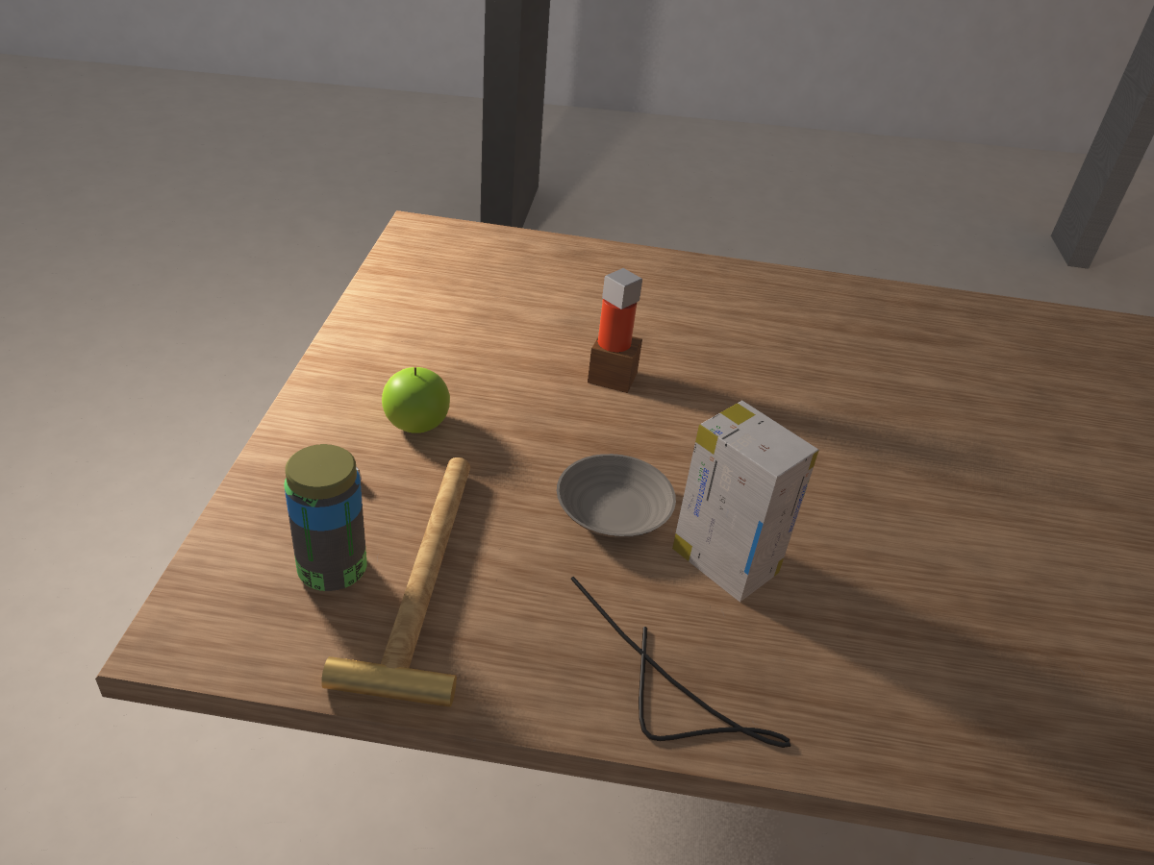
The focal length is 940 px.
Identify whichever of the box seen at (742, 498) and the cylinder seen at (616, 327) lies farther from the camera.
cylinder
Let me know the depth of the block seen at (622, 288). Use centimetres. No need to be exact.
109
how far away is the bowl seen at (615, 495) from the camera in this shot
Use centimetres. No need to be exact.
102
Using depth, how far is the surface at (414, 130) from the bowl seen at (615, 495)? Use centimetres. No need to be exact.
303
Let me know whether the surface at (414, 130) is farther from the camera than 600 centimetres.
no
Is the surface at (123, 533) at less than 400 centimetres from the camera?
yes
